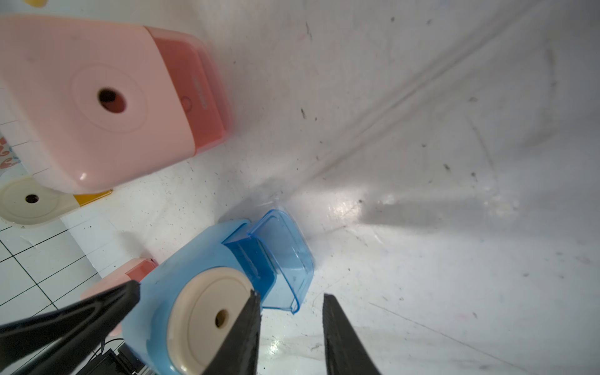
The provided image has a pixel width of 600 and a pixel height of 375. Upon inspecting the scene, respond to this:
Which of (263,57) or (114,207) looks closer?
(263,57)

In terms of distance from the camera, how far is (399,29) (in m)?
0.07

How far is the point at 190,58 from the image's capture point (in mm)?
108

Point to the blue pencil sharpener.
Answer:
[194, 253]

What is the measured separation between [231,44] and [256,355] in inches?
5.30

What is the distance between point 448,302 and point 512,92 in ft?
0.31

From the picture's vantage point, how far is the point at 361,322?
148mm

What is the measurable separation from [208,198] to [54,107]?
11.1 centimetres

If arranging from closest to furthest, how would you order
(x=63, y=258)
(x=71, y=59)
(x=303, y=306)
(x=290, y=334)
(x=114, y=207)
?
1. (x=71, y=59)
2. (x=303, y=306)
3. (x=290, y=334)
4. (x=114, y=207)
5. (x=63, y=258)

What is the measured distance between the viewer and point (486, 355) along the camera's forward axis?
0.11 metres

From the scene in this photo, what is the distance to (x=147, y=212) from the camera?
24.4 centimetres

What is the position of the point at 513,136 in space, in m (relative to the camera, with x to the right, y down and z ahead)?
(0.077, -0.017, 0.073)

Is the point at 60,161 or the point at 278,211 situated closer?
the point at 60,161

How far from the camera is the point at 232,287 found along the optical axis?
0.12 meters

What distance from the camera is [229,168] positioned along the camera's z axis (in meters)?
0.15

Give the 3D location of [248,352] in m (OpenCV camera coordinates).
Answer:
(-0.015, 0.053, 0.072)

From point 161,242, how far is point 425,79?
29.4 cm

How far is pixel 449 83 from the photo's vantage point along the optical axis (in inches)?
2.95
